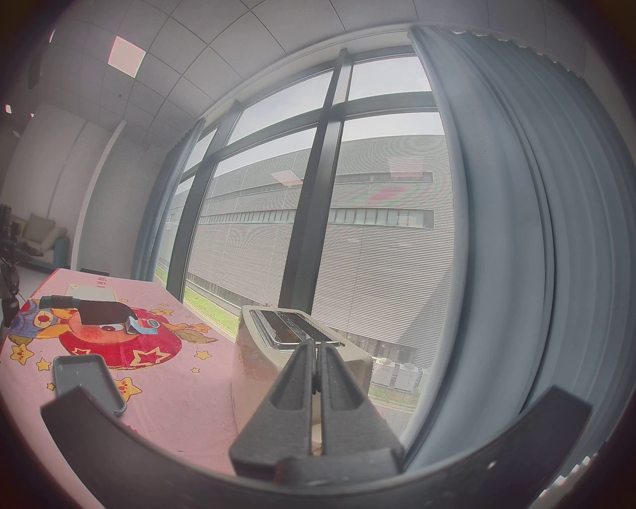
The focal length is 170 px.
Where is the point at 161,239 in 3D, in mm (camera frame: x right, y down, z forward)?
(-1957, -175, 1669)

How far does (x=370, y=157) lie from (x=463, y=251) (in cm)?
58.7

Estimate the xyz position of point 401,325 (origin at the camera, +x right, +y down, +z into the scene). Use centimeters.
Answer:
(28.3, 24.7, 52.8)

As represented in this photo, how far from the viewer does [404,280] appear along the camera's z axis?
0.551 metres

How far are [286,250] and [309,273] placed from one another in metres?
0.197

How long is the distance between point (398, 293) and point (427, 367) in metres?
0.283

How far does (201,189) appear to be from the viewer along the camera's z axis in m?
1.485

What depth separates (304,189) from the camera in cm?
73.1

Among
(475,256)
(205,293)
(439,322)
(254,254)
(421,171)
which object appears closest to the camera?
(475,256)

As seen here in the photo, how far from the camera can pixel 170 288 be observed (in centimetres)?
133.2

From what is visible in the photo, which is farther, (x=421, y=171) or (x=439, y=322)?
(x=421, y=171)

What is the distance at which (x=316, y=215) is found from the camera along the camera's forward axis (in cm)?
72.5

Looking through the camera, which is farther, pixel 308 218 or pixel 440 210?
pixel 308 218

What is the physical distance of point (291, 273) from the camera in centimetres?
67.6

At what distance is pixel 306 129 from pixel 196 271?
1.406 metres

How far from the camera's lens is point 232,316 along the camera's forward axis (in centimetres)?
95.6

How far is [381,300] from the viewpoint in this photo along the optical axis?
0.578 m

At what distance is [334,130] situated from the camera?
79.2 centimetres

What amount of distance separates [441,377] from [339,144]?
1.023 metres

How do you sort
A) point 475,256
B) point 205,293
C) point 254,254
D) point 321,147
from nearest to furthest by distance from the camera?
point 475,256 → point 321,147 → point 254,254 → point 205,293

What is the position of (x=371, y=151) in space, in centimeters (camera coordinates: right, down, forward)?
(24.5, -47.8, 70.9)

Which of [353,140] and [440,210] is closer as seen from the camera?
[440,210]

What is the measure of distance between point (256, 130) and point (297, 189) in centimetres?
106.8
